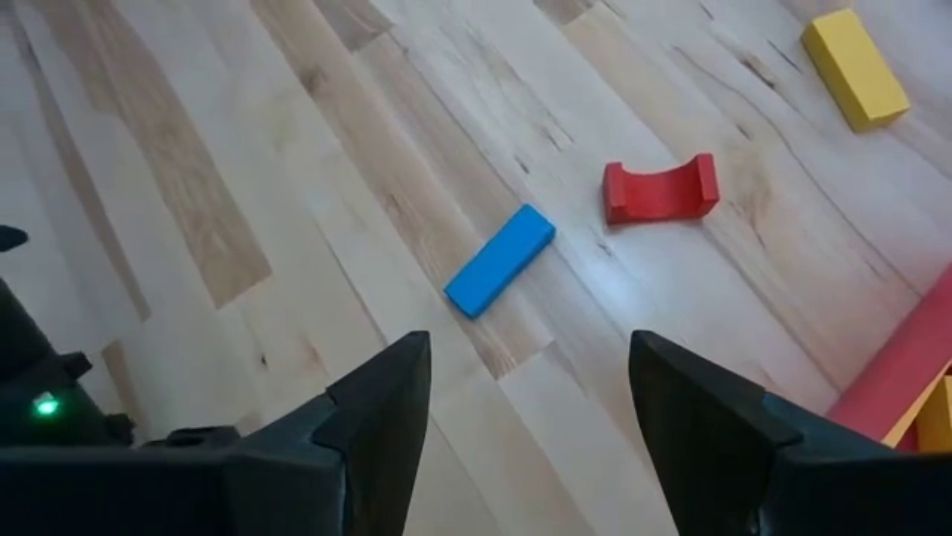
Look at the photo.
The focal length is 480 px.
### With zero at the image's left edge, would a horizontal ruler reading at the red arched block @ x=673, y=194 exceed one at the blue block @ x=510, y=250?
yes

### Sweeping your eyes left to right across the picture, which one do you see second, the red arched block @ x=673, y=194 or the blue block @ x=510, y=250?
the red arched block

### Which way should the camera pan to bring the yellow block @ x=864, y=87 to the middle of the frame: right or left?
right

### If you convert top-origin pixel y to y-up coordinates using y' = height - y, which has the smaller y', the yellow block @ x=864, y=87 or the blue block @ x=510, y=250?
the blue block

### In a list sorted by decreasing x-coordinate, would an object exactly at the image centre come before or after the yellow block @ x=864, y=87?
after

